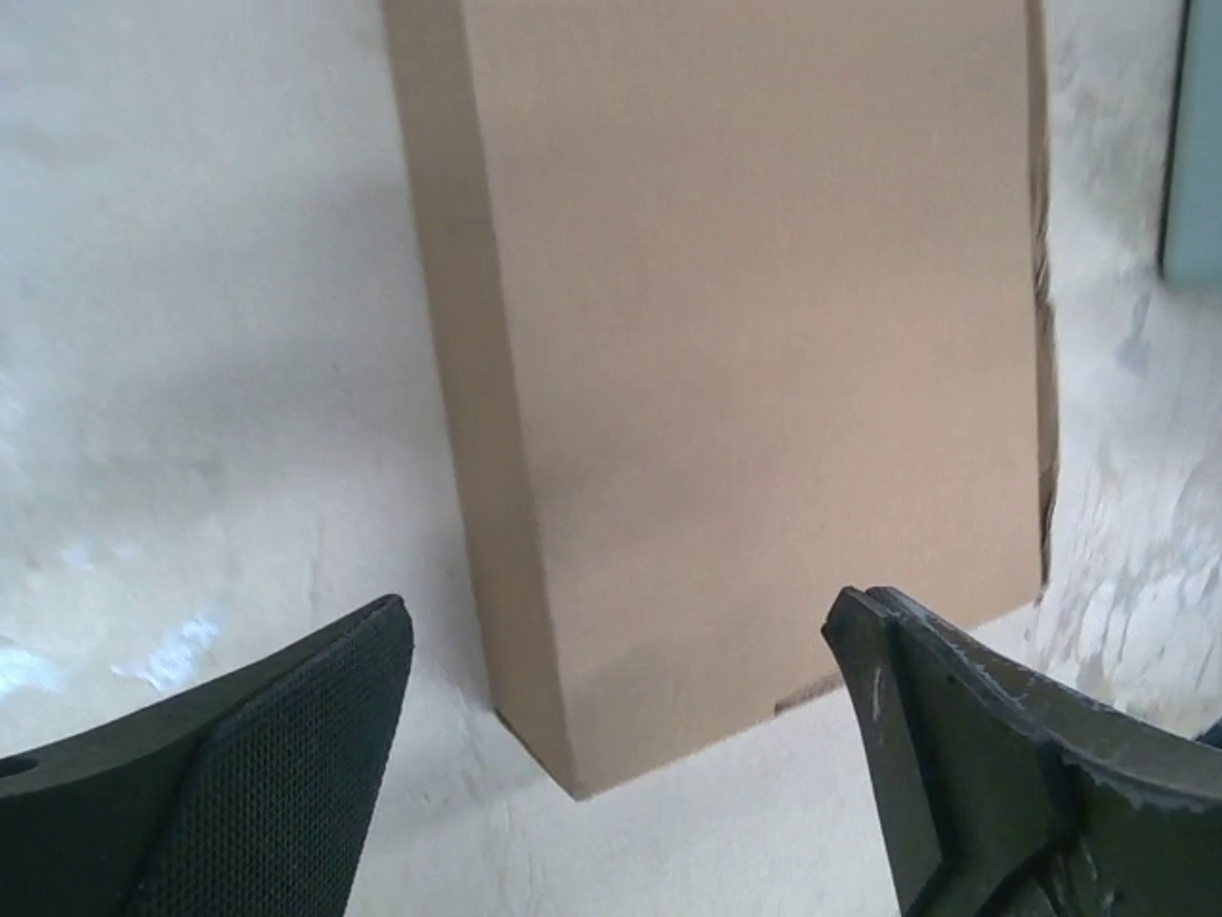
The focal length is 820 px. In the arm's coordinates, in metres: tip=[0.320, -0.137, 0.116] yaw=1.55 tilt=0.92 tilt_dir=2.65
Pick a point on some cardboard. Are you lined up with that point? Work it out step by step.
Cardboard: pixel (724, 201)
Where the gripper would land, going straight down: (545, 562)
Error right in the image ~ 0.044 m
Error up in the image ~ 0.086 m
Image right, in the arm's axes = (cos(yaw), sin(yaw)) = (cos(1.55), sin(1.55)) = (0.021, 1.000)
Image up, in the arm's axes = (-sin(yaw), cos(yaw)) = (-1.000, 0.021)
Move = error right * image right + error up * image up = 0.044 * (0.021, 1.000) + 0.086 * (-1.000, 0.021) = (-0.085, 0.046) m
Target = tip + move = (0.320, -0.137) + (-0.085, 0.046) = (0.235, -0.091) m
Length of the move = sqrt((-0.085)**2 + 0.046**2) = 0.097 m
Lined up (within 0.02 m)? 0.097 >= 0.02, so no
